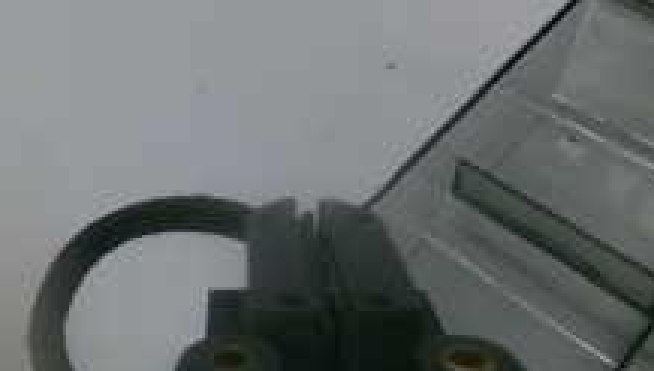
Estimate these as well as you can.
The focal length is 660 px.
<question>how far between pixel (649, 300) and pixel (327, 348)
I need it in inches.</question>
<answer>A string stretched from pixel (649, 300) to pixel (327, 348) would measure 5 inches.</answer>
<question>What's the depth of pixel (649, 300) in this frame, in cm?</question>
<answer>The camera sees pixel (649, 300) at a depth of 18 centimeters.</answer>
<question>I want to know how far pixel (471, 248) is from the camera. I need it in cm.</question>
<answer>Looking through the camera, pixel (471, 248) is about 19 centimeters away.</answer>
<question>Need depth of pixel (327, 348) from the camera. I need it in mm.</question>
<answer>The distance from the camera to pixel (327, 348) is 77 millimeters.</answer>
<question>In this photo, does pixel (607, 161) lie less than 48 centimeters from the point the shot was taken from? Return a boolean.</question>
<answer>true</answer>
